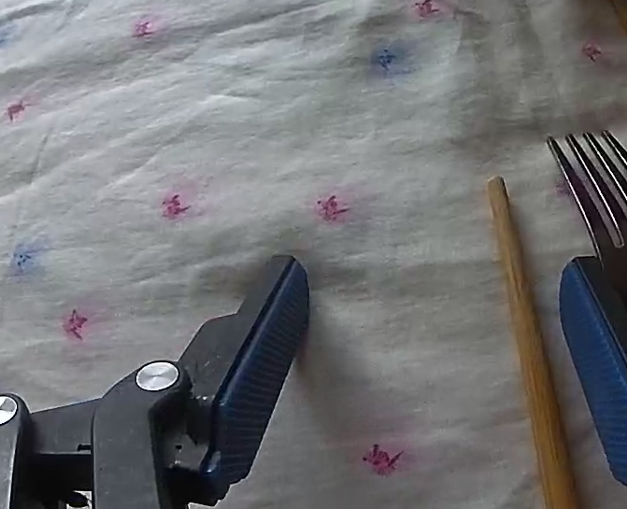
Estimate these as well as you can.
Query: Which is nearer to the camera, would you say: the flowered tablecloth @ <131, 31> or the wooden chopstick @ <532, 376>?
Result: wooden chopstick
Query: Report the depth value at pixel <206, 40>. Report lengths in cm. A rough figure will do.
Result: 16
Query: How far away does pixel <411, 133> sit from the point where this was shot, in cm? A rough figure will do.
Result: 14
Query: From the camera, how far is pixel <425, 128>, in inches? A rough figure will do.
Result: 5
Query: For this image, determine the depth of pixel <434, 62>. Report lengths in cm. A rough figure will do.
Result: 14
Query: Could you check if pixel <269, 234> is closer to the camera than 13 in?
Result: Yep
